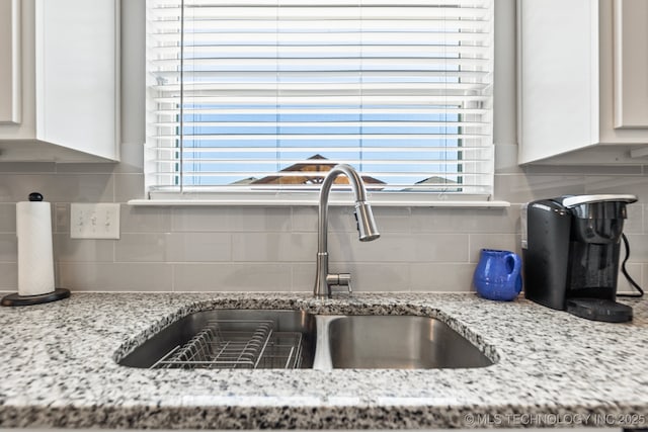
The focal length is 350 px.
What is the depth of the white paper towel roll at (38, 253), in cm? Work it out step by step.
Opposite edges: (34, 201), (36, 295)
True size ~ 27.3 cm
Size in the image = sqrt((36 - 34)**2 + (295 - 201)**2) = 94 px
Depth = focal length * true size / size in the image = 350 * 27.3 / 94 = 101.6 cm
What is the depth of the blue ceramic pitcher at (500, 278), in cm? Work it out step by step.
Opposite edges: (498, 249), (498, 301)
True size ~ 15.5 cm
Size in the image = 301 - 249 = 52 px
Depth = focal length * true size / size in the image = 350 * 15.5 / 52 = 104.3 cm
